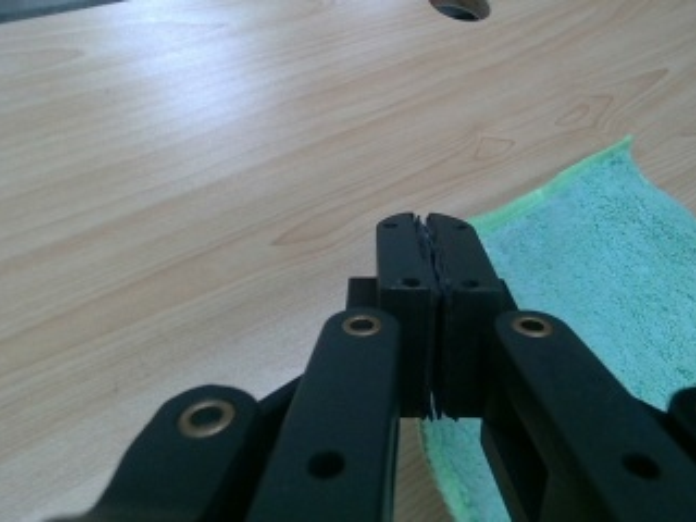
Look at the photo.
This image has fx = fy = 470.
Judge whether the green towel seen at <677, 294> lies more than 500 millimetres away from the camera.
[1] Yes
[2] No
[2] No
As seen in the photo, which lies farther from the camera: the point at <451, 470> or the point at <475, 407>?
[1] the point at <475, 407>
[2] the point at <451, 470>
[2] the point at <451, 470>
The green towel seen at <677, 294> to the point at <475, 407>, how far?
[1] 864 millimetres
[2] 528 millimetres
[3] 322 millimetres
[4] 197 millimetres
[4] 197 millimetres
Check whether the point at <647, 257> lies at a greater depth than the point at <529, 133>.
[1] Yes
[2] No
[2] No
